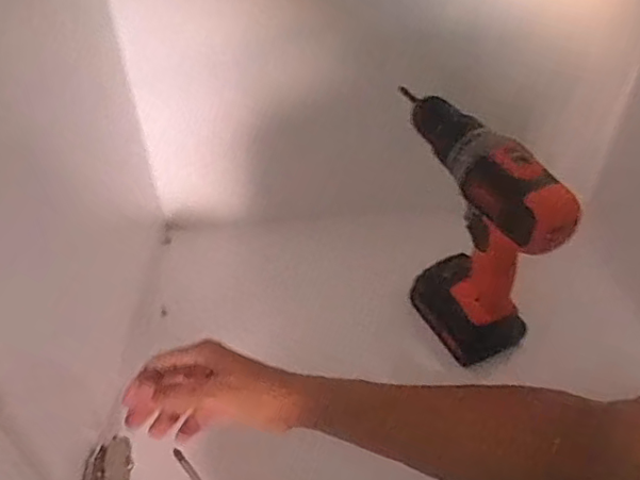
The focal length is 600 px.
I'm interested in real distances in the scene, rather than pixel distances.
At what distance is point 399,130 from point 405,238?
150 millimetres

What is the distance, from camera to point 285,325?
31.79 inches

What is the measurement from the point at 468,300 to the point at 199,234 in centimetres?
35.2

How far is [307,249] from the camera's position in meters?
0.782

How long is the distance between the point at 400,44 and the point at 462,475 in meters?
0.426

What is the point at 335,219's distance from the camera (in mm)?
762

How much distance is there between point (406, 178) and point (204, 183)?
0.245m

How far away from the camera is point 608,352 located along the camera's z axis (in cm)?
62.3

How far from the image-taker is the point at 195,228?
2.491 ft

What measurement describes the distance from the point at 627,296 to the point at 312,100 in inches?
15.51

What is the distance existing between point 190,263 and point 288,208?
0.146m

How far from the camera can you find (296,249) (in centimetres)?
78.1

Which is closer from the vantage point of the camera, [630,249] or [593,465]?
[593,465]

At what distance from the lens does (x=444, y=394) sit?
0.459 metres

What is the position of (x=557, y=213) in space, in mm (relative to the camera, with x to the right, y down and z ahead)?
(181, -20, 458)

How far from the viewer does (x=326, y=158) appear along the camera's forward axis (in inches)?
28.22

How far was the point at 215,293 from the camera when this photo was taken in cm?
78.9

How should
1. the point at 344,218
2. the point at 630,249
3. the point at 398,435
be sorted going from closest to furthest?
the point at 398,435, the point at 630,249, the point at 344,218

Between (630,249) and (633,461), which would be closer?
(633,461)

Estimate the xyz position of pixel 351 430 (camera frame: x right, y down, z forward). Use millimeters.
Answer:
(24, 147, 464)

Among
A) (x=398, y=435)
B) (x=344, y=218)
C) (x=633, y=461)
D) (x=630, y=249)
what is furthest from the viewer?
(x=344, y=218)

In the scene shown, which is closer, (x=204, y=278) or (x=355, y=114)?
(x=355, y=114)

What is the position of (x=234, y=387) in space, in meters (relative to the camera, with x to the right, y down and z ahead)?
(-0.066, 0.114, 0.464)
